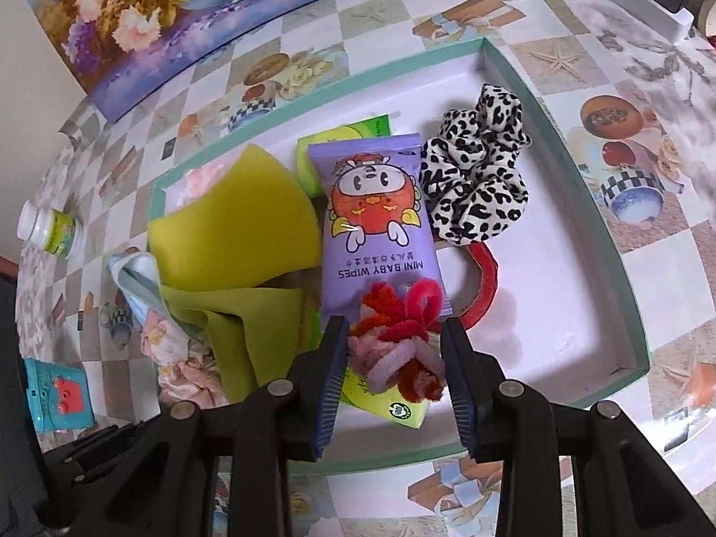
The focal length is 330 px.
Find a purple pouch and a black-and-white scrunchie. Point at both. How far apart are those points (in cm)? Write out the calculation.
Purple pouch: pixel (377, 234), depth ≈ 15.1 cm
Black-and-white scrunchie: pixel (476, 192), depth ≈ 15.8 cm
Offset across the image ≈ 5.2 cm
Depth offset = 15.8 - 15.1 = 0.7 cm
Distance = √(offset across the image² + depth offset²) = √(5.2² + 0.7²) = 5.2 cm
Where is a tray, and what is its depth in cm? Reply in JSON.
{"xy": [563, 324], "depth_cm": 15.8}
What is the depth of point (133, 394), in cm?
21.4
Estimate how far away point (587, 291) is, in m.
0.158
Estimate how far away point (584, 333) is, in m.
0.153
